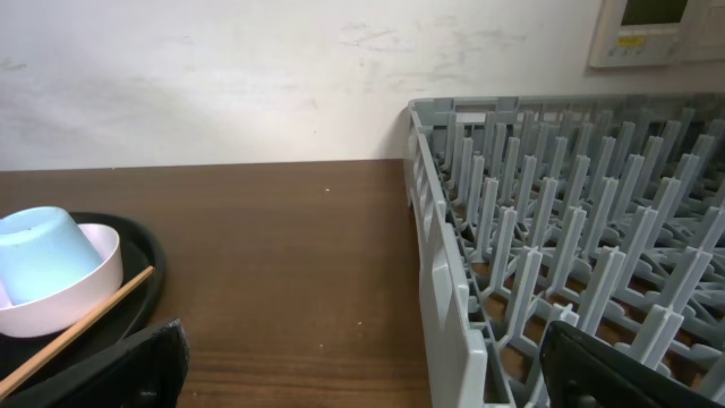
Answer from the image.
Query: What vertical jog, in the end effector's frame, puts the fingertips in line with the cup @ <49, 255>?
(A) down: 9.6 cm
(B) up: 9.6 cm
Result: A
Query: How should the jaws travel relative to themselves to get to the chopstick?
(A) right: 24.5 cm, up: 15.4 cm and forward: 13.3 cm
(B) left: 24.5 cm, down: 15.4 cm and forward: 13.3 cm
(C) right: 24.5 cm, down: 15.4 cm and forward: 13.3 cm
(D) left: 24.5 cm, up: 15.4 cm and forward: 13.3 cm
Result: B
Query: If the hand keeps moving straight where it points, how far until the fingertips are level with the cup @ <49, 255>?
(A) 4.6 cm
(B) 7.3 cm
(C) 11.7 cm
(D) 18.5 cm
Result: D
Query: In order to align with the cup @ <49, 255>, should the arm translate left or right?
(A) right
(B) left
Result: B
